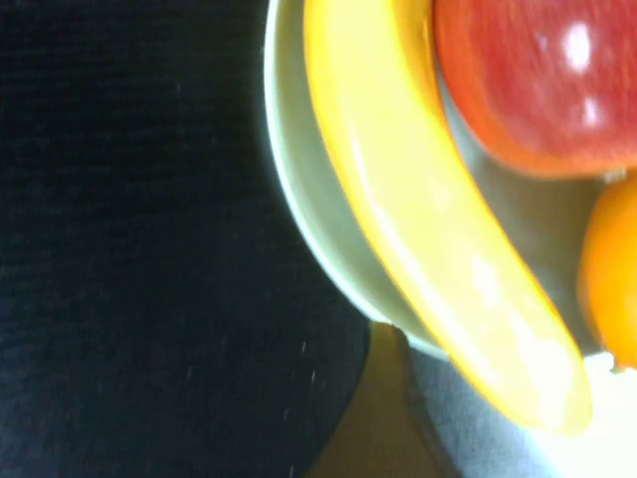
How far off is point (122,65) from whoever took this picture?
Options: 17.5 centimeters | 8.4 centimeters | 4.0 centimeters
17.5 centimeters
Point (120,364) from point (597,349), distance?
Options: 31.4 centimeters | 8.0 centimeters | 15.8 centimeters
15.8 centimeters
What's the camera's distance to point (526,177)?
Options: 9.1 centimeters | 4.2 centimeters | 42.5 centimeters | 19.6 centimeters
19.6 centimeters
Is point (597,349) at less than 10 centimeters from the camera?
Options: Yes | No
No
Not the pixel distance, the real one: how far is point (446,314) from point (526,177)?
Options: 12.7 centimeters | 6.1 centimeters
6.1 centimeters
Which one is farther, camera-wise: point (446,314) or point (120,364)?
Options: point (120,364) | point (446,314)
point (120,364)
